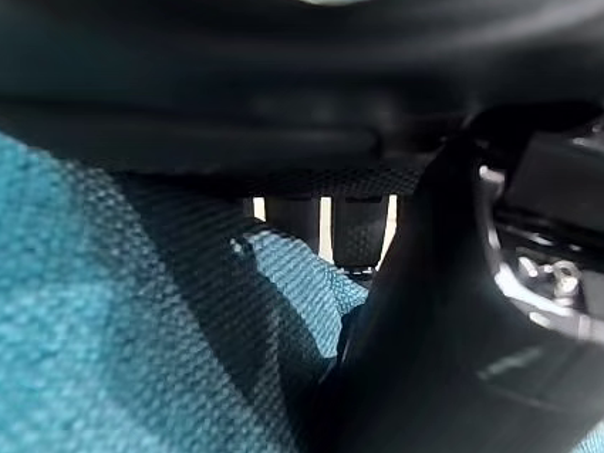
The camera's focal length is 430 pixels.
- Compared with the surface at (586,398), is the surface at (198,215) farther from the camera?
A) No B) Yes
- B
- Q: distance between the surface at (499,286) and the surface at (137,273)?
A) 6.2 centimeters B) 0.8 centimeters C) 1.5 centimeters D) 3.1 centimeters
- A
- Checking: how far is the surface at (437,395) from my camera right now?
A) 14.2 centimeters B) 6.5 centimeters
- B
- Camera distance of the surface at (104,298)?
A) 16.6 centimeters B) 7.7 centimeters C) 3.5 centimeters
- B
- From where this photo was taken, how far away is the surface at (502,158)?
A) 6.4 centimeters B) 11.1 centimeters C) 3.7 centimeters
- A
- From where this photo was taken, how far away is the surface at (137,273)?
A) 8.1 centimeters B) 16.7 centimeters C) 11.6 centimeters
- A
- Estimate the distance from the camera to the surface at (499,286).
A) 1.5 centimeters B) 2.8 centimeters C) 5.5 centimeters D) 0.8 centimeters
- C
- how far apart the surface at (502,158) and the surface at (198,215)
A) 5.6 centimeters B) 2.8 centimeters C) 0.7 centimeters D) 1.4 centimeters
- A
